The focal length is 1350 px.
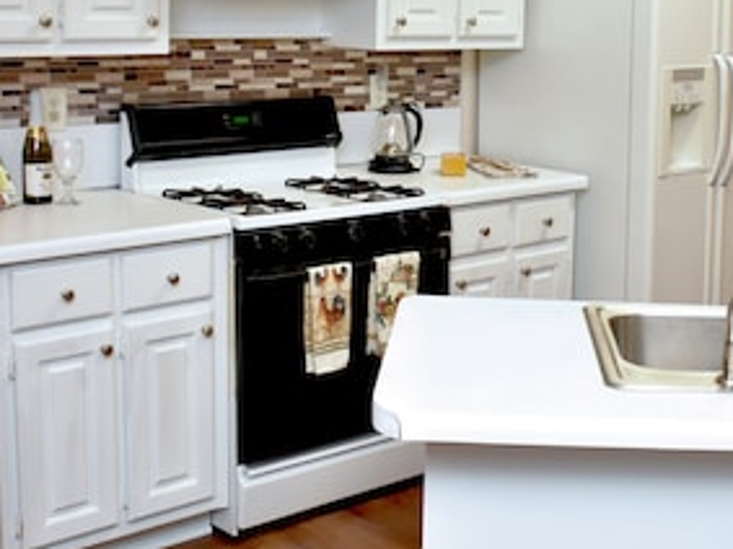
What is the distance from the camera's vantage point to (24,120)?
393 centimetres

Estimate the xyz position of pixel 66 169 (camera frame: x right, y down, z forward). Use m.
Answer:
(-0.84, -0.30, 3.90)

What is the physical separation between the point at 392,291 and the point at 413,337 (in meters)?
1.56

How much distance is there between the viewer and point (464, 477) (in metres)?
2.26

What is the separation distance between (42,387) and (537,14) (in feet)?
7.50

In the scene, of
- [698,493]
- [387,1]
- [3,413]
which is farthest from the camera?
[387,1]

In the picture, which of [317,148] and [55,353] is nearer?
[55,353]

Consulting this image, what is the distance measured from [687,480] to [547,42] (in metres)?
2.78

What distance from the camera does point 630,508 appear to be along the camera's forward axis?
88.9 inches

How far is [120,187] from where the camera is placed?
4.14 m

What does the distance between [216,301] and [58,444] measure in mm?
546

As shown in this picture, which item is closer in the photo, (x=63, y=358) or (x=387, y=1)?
(x=63, y=358)

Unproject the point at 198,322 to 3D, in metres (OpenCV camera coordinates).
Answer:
(-0.45, 0.12, 3.69)

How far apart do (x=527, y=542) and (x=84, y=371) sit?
5.16 ft

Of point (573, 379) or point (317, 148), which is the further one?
point (317, 148)

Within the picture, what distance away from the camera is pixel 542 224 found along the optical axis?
179 inches

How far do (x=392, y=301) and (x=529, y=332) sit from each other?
1.54m

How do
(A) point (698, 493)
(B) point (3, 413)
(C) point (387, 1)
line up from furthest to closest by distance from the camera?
(C) point (387, 1), (B) point (3, 413), (A) point (698, 493)

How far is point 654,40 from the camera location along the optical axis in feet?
14.5

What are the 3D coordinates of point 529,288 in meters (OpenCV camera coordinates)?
(0.55, 0.05, 4.54)

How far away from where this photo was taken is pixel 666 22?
4446 mm

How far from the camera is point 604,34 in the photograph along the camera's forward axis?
15.0 ft

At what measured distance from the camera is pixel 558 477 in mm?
2254
